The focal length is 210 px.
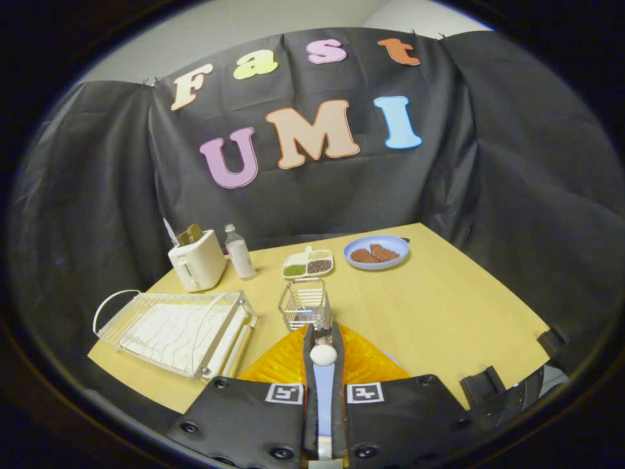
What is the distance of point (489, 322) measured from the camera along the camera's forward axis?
0.848ft

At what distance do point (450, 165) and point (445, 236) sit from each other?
370 millimetres

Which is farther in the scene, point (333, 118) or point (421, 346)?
point (333, 118)

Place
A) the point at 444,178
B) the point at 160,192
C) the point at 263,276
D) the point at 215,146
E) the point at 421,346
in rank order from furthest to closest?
the point at 160,192 > the point at 215,146 > the point at 444,178 > the point at 263,276 > the point at 421,346

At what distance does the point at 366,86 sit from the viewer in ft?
2.327

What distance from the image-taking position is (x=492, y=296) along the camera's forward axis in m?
0.312

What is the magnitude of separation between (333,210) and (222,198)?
0.539 m

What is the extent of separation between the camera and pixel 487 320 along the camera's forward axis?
0.870 ft

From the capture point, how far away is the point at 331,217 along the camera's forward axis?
930 millimetres

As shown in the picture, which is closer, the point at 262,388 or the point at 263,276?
the point at 262,388

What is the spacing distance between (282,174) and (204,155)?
44.5 cm

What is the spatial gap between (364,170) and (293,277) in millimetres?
579

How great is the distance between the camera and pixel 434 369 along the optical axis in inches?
8.79

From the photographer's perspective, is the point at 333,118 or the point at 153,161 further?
the point at 153,161

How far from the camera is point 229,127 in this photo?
848mm

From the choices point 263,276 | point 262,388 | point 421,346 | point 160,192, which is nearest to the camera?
point 262,388

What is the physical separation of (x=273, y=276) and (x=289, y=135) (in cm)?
67.4

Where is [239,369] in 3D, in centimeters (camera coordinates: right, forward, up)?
(-14.5, 31.1, -29.1)

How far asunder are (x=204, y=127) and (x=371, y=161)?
2.792 ft

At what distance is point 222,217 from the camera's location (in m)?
1.000

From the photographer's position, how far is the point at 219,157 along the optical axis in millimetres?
902

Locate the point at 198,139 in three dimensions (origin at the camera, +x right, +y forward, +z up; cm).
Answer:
(-59.6, 87.8, 56.9)

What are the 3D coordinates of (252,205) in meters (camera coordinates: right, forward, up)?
(-0.282, 0.962, 0.156)
